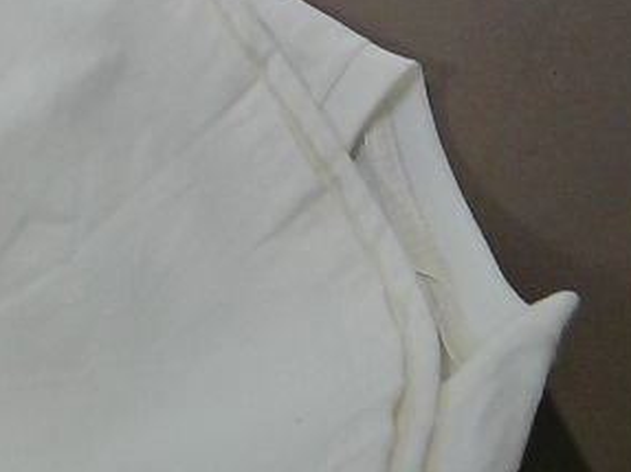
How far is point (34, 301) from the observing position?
405mm

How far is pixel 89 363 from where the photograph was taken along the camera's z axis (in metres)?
0.391

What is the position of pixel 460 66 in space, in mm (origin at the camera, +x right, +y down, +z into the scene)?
(52, -61, 362)

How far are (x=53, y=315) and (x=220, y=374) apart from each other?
0.258ft

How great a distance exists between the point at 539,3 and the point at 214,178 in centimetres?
13.5

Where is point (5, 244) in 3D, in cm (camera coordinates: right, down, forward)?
(-12.6, 0.3, 41.3)

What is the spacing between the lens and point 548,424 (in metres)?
0.344

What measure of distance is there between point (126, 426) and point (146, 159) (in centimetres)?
10.1

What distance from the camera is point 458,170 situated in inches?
14.17

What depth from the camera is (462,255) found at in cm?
35.0

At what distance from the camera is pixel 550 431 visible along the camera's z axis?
13.53 inches

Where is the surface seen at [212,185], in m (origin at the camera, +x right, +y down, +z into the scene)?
(-0.039, -0.019, 0.382)

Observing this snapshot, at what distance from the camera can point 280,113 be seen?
14.79 inches

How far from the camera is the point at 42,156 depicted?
0.409 metres

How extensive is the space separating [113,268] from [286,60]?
0.104 metres

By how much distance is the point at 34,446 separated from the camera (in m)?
0.395
